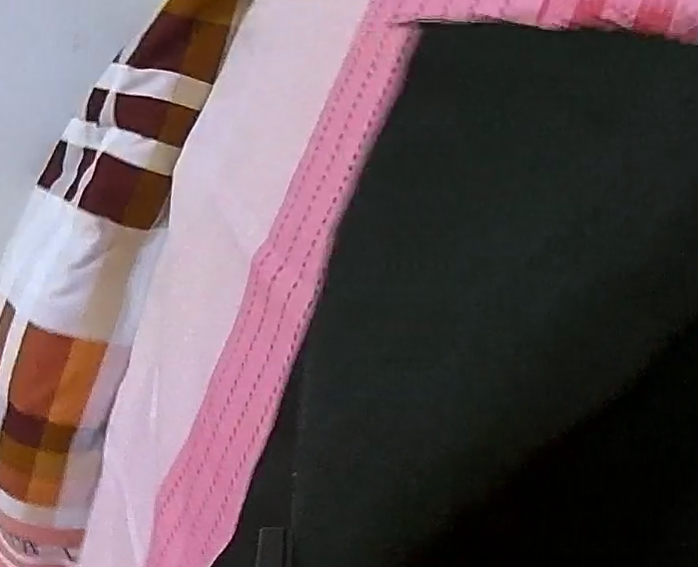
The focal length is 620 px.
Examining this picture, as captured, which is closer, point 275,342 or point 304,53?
point 275,342

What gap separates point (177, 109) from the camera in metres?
0.451

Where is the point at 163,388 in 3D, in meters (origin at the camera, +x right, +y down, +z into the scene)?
(-0.131, 0.073, 0.417)

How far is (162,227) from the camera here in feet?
1.591

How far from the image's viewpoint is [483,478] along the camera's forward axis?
90 mm

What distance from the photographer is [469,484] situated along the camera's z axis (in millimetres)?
90

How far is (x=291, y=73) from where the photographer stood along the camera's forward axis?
1.210 ft

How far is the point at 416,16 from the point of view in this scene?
0.263 m

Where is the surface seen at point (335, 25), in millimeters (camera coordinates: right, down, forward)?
(-5, -151, 337)

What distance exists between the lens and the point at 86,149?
1.616 feet

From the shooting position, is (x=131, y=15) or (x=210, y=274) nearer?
(x=210, y=274)

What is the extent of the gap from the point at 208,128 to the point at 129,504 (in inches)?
11.59

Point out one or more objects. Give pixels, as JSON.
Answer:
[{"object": "black cloth", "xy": [697, 361]}]

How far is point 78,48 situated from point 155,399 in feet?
1.151

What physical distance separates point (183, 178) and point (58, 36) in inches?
8.76

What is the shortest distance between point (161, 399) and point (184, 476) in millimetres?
81

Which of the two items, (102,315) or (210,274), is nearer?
(210,274)

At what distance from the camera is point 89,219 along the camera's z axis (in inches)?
18.20
